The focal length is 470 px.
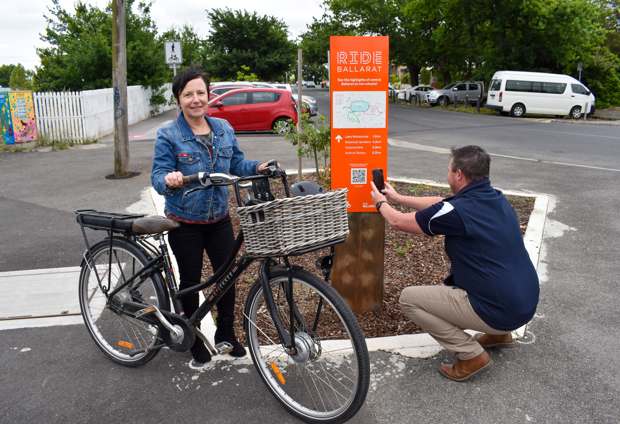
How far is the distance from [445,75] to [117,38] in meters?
34.8

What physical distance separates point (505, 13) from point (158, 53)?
19.6 metres

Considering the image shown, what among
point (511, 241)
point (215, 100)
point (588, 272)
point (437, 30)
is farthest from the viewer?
point (437, 30)

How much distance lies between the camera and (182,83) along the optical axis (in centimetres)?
278

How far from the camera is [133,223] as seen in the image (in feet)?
9.23

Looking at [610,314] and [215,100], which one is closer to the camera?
[610,314]

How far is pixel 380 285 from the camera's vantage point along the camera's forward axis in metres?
3.65

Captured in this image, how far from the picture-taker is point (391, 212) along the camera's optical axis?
2.96 m

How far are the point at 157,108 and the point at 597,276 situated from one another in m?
22.7

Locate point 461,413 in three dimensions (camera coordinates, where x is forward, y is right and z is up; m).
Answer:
(2.61, 0.84, -1.12)

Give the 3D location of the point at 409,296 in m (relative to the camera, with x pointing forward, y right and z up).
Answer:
(2.99, 0.64, -0.54)

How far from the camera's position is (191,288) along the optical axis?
288 centimetres

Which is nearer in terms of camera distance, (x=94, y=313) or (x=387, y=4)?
(x=94, y=313)

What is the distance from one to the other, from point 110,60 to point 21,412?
1749cm

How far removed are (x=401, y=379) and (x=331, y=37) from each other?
2361 millimetres

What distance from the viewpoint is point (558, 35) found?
2617 centimetres

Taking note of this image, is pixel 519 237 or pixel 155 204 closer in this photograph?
pixel 519 237

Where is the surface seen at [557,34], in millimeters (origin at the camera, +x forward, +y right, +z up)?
(26219, 13804, 9924)

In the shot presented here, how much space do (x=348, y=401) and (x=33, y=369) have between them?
6.97 ft

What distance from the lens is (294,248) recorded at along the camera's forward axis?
86.4 inches

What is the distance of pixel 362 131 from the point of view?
3.34m

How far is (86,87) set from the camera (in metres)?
17.9

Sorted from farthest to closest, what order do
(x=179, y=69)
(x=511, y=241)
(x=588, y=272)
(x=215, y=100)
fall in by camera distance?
1. (x=179, y=69)
2. (x=215, y=100)
3. (x=588, y=272)
4. (x=511, y=241)
